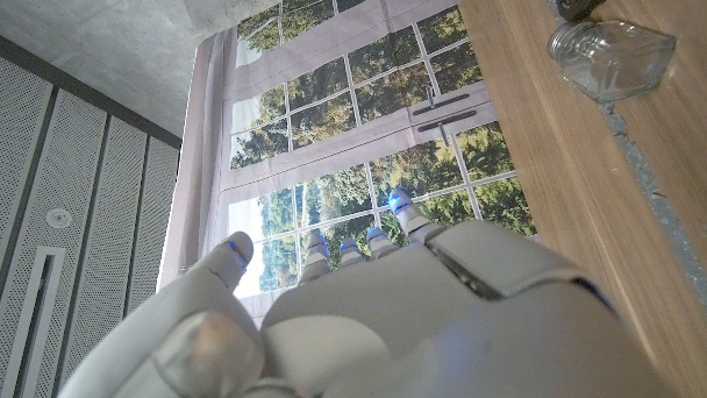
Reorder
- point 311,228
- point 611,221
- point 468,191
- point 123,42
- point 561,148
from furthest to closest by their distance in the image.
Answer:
point 123,42, point 311,228, point 468,191, point 561,148, point 611,221

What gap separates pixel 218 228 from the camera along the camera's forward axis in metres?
0.683

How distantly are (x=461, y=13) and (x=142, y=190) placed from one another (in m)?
1.551

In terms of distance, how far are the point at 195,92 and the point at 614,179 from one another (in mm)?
1078

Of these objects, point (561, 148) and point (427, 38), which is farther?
point (427, 38)

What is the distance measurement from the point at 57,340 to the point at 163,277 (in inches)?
27.92

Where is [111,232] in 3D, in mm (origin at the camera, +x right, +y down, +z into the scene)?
(-1102, 138, 1124)

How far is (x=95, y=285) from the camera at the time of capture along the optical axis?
3.396 feet

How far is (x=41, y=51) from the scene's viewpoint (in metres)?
1.016

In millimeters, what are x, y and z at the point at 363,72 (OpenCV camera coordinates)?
(25, -315, 712)

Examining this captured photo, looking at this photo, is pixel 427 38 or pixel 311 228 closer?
pixel 311 228

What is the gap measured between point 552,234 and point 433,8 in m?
0.593

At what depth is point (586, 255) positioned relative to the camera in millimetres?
360

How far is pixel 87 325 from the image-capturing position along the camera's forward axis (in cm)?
98.6

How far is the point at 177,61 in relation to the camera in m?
1.126

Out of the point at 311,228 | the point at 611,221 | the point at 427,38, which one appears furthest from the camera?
the point at 427,38

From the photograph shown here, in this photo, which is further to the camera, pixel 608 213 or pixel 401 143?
pixel 401 143

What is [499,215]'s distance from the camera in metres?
0.518

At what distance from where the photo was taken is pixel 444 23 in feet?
2.236

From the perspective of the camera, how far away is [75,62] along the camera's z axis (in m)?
1.070

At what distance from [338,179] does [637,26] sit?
0.494 m

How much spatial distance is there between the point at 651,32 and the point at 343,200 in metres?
0.487

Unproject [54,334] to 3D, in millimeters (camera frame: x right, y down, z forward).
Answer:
(-1097, 455, 895)
